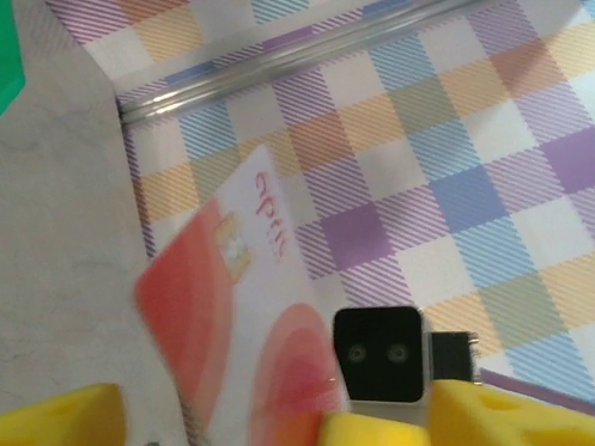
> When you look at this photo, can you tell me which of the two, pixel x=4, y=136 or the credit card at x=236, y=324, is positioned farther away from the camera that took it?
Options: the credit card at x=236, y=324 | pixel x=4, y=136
pixel x=4, y=136
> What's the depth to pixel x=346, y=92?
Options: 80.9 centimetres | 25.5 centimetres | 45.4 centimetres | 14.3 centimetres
80.9 centimetres
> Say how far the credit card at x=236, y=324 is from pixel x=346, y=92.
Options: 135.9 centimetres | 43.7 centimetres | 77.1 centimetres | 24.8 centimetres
77.1 centimetres
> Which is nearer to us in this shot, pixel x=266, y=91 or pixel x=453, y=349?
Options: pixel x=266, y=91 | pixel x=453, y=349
pixel x=453, y=349
